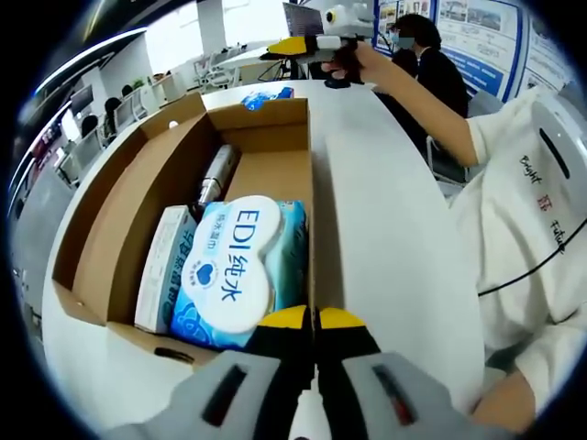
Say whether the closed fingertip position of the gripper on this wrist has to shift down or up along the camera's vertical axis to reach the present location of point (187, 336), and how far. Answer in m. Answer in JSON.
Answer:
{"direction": "down", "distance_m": 0.035}

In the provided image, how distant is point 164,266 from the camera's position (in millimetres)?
125

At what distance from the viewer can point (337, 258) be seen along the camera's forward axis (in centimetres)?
19.5

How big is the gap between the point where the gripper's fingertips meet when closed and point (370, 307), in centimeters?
8.1

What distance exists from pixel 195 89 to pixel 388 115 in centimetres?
402.9

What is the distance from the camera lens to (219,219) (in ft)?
0.496

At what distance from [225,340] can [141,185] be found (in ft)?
0.563

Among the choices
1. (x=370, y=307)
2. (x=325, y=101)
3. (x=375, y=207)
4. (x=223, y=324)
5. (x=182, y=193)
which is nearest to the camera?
(x=223, y=324)

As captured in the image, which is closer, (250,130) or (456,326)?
(456,326)

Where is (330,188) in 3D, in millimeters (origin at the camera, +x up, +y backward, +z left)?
(47, -250, -32)

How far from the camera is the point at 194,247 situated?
0.449ft

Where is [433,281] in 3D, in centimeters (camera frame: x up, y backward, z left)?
(-6.3, -17.5, -14.1)

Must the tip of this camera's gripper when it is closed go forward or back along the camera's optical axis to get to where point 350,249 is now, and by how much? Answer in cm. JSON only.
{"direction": "forward", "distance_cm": 7.6}

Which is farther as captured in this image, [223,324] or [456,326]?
[456,326]

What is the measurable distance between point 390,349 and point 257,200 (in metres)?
0.184

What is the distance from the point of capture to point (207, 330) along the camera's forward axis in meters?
0.110

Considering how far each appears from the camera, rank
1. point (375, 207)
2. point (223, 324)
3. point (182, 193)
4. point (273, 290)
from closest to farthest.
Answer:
1. point (223, 324)
2. point (273, 290)
3. point (182, 193)
4. point (375, 207)

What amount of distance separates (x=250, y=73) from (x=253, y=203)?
2.746 metres

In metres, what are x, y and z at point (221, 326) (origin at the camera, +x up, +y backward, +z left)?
(-0.065, -0.103, 0.054)

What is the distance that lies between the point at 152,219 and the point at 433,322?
29.9 centimetres

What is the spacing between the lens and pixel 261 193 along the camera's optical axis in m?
0.246

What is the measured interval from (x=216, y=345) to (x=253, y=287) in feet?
0.178

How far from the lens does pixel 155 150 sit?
192mm

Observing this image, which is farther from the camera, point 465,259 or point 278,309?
point 465,259

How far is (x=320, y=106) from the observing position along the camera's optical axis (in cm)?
40.4

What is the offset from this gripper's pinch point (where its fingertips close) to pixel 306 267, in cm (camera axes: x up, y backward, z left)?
(1.3, -4.2, -0.3)

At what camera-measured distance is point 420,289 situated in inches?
6.79
